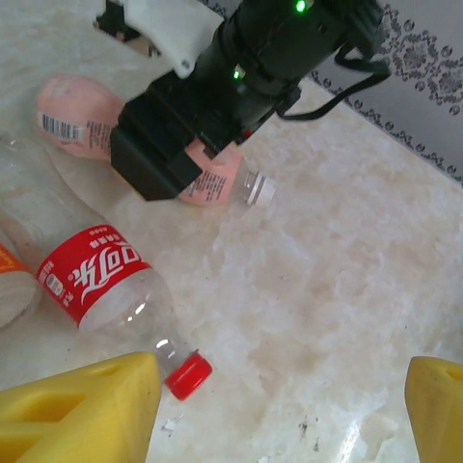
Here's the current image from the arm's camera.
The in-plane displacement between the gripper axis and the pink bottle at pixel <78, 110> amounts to 16.4 cm left and 2.9 cm up.
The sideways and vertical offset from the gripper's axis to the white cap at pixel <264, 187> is 1.8 cm left and 4.1 cm down.
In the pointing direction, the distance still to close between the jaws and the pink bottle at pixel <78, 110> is 24.3 cm.
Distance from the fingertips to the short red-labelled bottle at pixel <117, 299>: 19.0 cm.
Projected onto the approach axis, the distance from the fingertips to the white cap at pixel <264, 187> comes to 26.0 cm.
